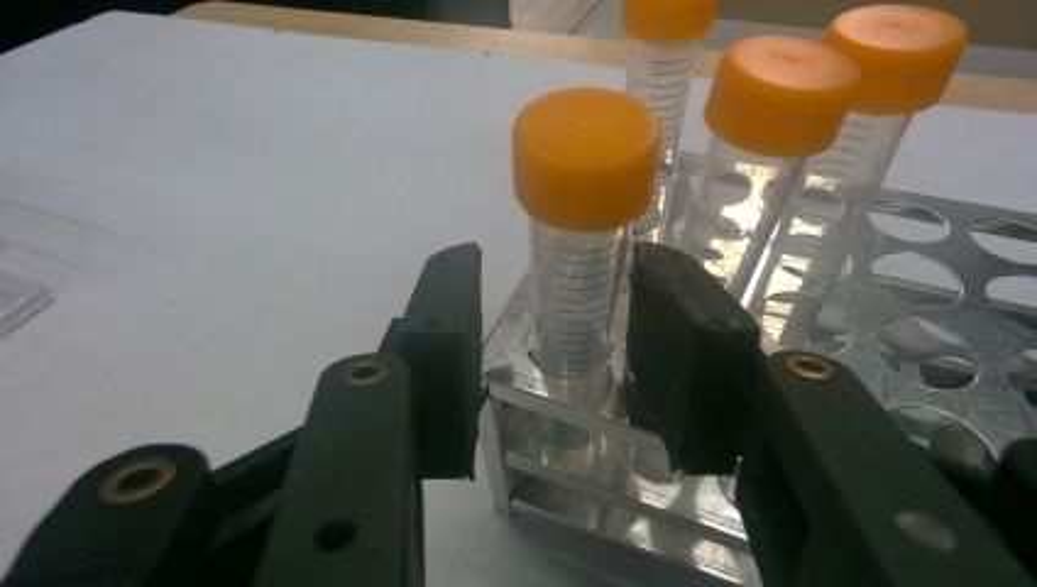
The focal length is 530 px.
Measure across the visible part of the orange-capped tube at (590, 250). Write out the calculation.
Physical size: about 5.0 cm
Opposite edges: (583, 88), (597, 379)
Apparent size = sqrt((597 - 583)^2 + (379 - 88)^2) = 291 px
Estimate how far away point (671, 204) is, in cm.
14.5
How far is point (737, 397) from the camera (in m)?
0.08
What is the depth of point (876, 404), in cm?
6.4
